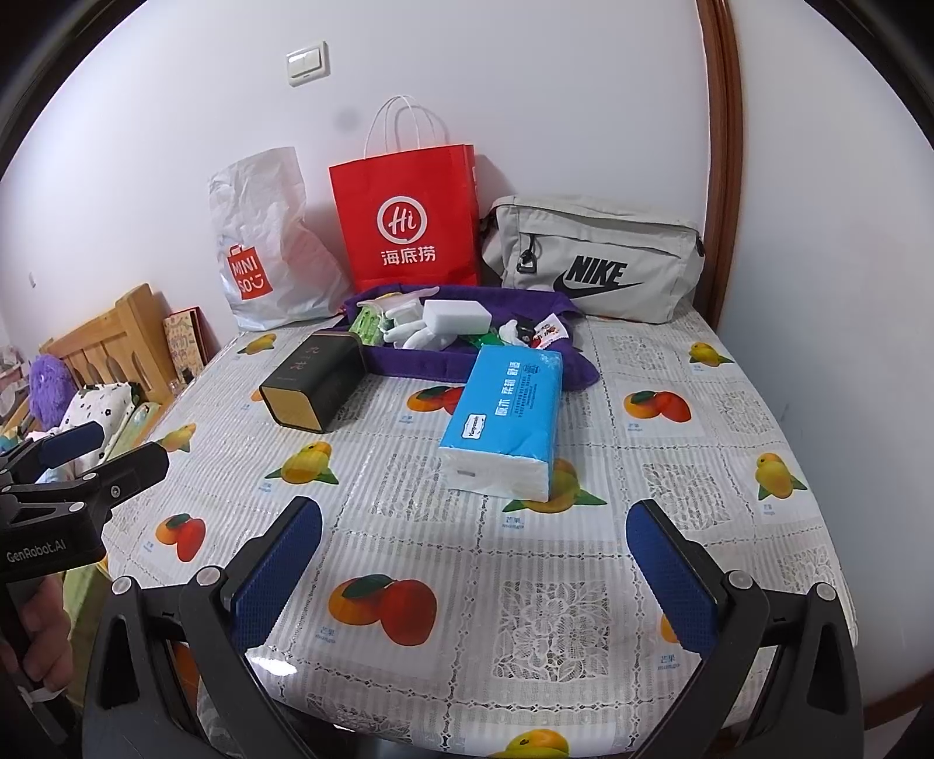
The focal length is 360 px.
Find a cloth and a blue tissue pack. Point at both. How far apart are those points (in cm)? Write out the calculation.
Cloth: pixel (449, 365), depth ≈ 42.6 cm
Blue tissue pack: pixel (497, 444), depth ≈ 27.6 cm
Difference in the image plane ≈ 8.8 cm
Depth difference = 42.6 − 27.6 = 15.0 cm
Distance = √(difference in the image plane² + depth difference²) = √(8.8² + 15.0²) = 17.4 cm
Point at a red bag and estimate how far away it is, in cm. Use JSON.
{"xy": [407, 209], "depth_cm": 52.4}
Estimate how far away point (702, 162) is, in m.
0.51
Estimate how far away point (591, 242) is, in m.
0.50
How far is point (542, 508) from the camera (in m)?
0.29
